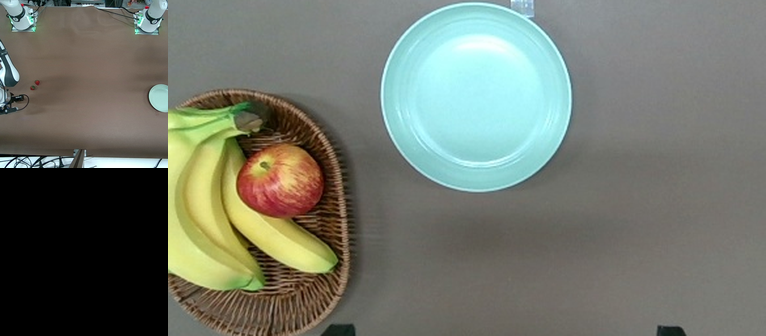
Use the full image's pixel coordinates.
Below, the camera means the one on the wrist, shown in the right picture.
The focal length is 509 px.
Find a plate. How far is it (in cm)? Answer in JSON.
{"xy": [477, 97], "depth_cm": 54.9}
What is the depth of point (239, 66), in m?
0.545
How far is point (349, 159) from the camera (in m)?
0.564
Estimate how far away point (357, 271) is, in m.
0.586
